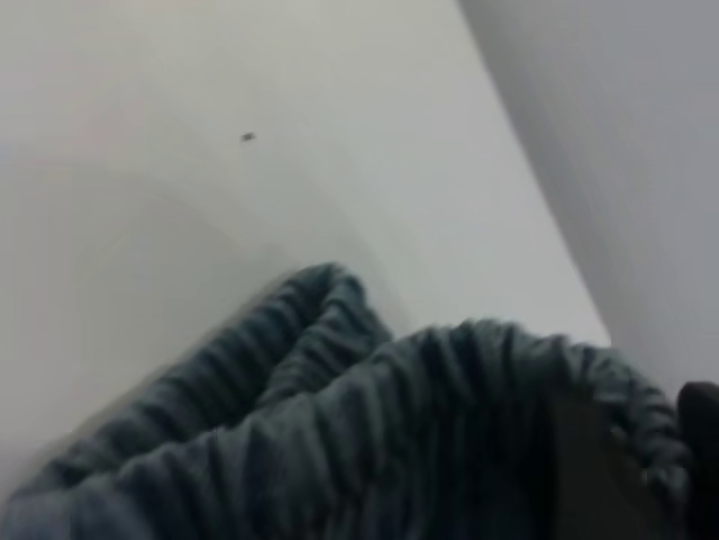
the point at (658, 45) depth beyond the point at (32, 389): 25.3 cm
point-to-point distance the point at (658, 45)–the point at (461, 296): 19.8 cm
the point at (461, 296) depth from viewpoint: 29.4 cm
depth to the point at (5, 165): 13.5 cm
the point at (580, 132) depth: 41.6 cm
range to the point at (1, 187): 13.3 cm
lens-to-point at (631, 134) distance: 40.4 cm
